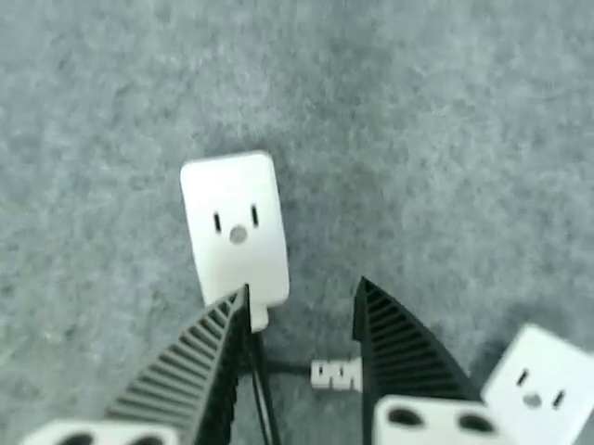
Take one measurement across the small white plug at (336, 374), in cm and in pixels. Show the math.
Physical size: about 1.0 cm
Edges: (336, 360), (336, 389)
Size in the image = 389 - 360 = 29 px
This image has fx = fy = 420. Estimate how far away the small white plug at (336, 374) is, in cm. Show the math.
Depth = focal length * physical size / size in the image = 420 * 1.0 / 29 = 14.5 cm
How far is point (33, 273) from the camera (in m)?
0.140
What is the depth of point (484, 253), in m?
0.172
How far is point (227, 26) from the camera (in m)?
0.161
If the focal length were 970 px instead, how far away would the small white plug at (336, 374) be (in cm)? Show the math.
Depth = focal length * physical size / size in the image = 970 * 1.0 / 29 = 33.4 cm
